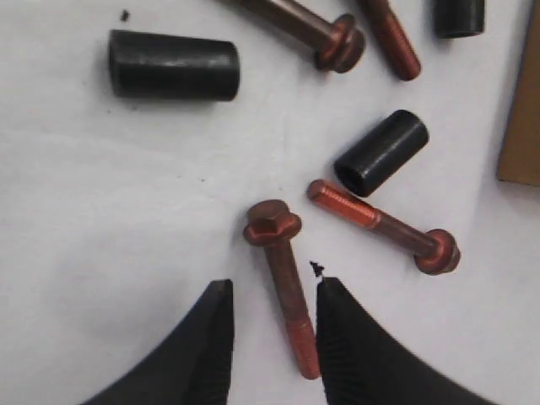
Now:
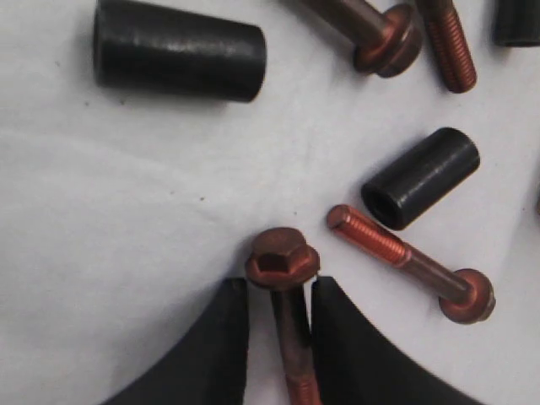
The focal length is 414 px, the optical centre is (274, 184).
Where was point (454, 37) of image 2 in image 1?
[395, 35]
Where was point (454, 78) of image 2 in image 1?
[402, 68]
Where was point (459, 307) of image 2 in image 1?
[429, 261]
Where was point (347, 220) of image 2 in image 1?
[322, 191]
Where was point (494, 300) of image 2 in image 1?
[458, 252]
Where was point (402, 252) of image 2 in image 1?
[372, 216]
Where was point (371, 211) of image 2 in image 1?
[344, 183]
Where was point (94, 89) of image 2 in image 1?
[113, 100]
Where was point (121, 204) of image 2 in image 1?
[140, 188]
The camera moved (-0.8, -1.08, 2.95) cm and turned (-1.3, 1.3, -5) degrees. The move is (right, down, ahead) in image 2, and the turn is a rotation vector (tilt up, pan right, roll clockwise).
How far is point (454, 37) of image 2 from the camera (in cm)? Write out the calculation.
Same point in image 1: (395, 35)
Lens distortion: small
Without the rotation = (395, 35) rotated by (1.3, -1.3, 5) degrees = (399, 36)
Parallax in x = 399 - 454 = -55 px
Pixels from centre = 399 - 274 = 125 px
Depth = (focal length * move right - pixels from centre * move ahead) / parallax = (414 * (-0.8) - 125 * 2.95) / (-55) = (-331.2 - 368.75) / (-55) = -699.95 / (-55) = 12.7 cm
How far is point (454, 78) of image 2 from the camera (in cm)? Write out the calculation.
Same point in image 1: (402, 68)
Lens distortion: small
Without the rotation = (402, 68) rotated by (1.3, -1.3, 5) degrees = (403, 70)
Parallax in x = 403 - 454 = -51 px
Pixels from centre = 403 - 274 = 129 px
Depth = (focal length * move right - pixels from centre * move ahead) / parallax = (414 * (-0.8) - 129 * 2.95) / (-51) = (-331.2 - 380.55) / (-51) = -711.75 / (-51) = 14.0 cm
